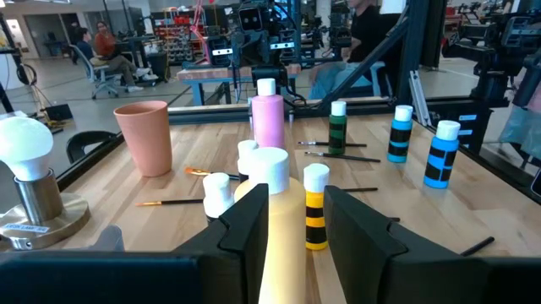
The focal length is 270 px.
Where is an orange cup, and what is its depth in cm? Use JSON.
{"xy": [141, 116], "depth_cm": 43.3}
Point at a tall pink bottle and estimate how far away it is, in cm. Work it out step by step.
Location: (267, 102)
Edges: (252, 114), (283, 113)
Apparent span = √((283 − 252)² + (114 − 113)²) = 31 px
Physical span ≈ 4.8 cm
Distance = focal length × physical span / apparent span = 270 × 4.8 / 31 = 41.8 cm
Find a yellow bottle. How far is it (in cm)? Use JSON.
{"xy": [284, 270], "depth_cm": 18.5}
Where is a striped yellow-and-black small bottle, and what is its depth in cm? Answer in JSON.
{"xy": [316, 171], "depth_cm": 28.4}
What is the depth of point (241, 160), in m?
0.359
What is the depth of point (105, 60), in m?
4.444
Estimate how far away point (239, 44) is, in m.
0.527
